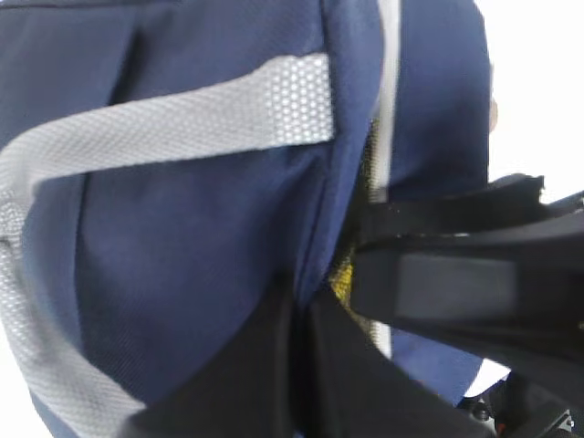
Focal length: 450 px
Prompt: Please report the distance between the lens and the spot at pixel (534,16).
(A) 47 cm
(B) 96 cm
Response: (A) 47 cm

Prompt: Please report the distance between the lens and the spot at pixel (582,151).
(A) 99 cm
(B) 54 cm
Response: (B) 54 cm

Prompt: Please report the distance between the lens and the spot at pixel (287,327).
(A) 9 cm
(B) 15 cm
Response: (A) 9 cm

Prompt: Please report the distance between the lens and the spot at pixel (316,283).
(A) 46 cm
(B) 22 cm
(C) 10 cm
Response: (C) 10 cm

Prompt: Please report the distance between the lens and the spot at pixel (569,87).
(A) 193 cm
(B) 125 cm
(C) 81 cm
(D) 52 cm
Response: (D) 52 cm

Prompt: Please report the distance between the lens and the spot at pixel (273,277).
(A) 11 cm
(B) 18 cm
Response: (A) 11 cm

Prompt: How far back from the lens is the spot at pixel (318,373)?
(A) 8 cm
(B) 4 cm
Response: (A) 8 cm

